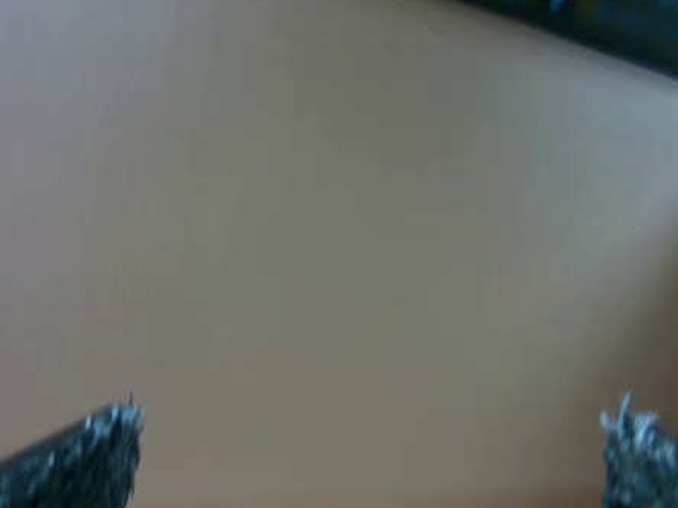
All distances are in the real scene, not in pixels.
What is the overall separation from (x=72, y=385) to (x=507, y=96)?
2.339 feet

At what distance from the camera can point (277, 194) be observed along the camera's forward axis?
66.5cm

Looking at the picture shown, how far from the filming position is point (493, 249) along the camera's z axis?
29.62 inches

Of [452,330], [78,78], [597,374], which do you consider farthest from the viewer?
[597,374]

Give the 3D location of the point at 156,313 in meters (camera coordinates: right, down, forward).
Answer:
(-0.232, 0.077, 0.656)

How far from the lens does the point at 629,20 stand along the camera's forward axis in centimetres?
130.5

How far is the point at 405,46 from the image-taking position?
0.677m

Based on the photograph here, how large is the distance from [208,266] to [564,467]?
2.296 ft

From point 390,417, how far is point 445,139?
426 millimetres

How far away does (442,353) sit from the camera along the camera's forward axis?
29.88 inches

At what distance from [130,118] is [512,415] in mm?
716

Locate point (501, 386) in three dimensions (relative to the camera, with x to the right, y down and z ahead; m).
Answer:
(0.268, 0.218, 0.793)

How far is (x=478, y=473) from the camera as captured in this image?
2.637 feet

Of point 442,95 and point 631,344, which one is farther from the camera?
point 631,344

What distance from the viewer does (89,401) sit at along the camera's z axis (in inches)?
25.81

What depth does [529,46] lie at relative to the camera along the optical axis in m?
0.719

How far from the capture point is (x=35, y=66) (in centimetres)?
57.8

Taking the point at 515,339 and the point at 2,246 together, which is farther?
the point at 515,339

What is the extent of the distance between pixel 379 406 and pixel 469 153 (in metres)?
0.404

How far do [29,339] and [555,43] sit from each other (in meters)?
0.825

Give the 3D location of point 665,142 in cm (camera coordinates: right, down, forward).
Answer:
(55.3, -19.0, 79.4)

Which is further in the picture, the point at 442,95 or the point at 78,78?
the point at 442,95

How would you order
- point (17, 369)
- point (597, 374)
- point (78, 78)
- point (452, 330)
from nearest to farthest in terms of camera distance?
point (78, 78)
point (17, 369)
point (452, 330)
point (597, 374)
